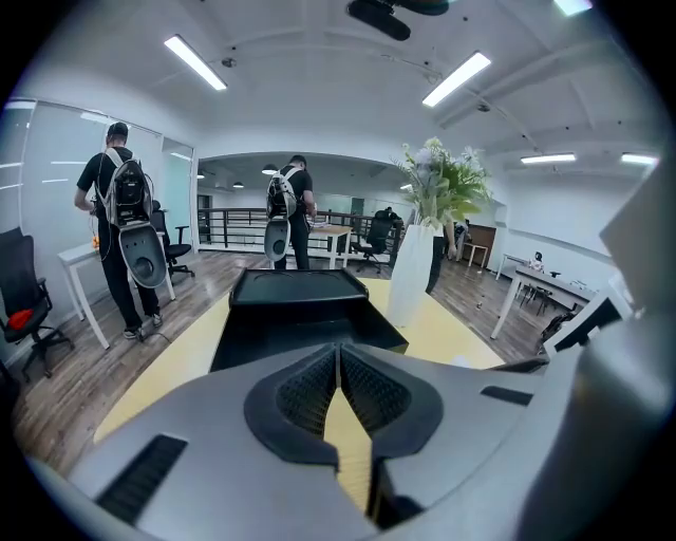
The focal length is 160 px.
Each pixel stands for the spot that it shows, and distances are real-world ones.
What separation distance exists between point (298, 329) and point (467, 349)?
32.0 centimetres

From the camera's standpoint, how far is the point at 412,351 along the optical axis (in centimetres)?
23.8

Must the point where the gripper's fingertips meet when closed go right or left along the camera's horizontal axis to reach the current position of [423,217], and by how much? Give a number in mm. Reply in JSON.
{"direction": "right", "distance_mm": 139}

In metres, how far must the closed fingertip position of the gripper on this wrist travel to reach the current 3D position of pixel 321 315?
0.16

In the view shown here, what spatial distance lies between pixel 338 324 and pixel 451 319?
0.28 meters

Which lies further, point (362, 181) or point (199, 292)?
point (362, 181)

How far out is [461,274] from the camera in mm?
3285

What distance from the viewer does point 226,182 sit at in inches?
151.64

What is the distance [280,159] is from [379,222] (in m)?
3.49

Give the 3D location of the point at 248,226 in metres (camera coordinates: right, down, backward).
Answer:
(-2.161, -1.042, -3.612)

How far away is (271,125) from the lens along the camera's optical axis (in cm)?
234.0

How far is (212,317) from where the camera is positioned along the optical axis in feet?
0.86

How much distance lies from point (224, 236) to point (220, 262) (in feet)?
2.96

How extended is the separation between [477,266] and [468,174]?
6238 millimetres

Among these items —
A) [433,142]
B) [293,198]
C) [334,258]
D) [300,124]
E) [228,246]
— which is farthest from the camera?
[228,246]

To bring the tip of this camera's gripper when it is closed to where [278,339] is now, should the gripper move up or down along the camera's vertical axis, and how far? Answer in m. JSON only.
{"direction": "down", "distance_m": 0.057}

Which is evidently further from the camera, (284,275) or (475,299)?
(475,299)

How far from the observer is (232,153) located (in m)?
2.44

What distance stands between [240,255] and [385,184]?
4424 millimetres

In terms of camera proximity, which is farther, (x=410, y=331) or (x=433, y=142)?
(x=410, y=331)

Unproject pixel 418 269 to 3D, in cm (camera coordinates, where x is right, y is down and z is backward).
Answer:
(14.4, 0.2, -26.1)

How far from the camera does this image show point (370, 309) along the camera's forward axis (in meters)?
0.26

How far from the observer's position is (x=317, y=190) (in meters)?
4.40

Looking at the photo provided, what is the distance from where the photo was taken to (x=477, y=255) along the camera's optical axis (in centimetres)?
445.6

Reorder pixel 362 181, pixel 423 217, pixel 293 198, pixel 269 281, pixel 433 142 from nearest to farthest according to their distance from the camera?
pixel 433 142 < pixel 423 217 < pixel 269 281 < pixel 293 198 < pixel 362 181

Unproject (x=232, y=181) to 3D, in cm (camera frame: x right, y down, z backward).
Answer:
(-302.9, -257.5, -388.3)

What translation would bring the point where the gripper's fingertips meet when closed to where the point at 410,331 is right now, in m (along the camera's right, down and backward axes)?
(0.140, 0.072, -0.181)
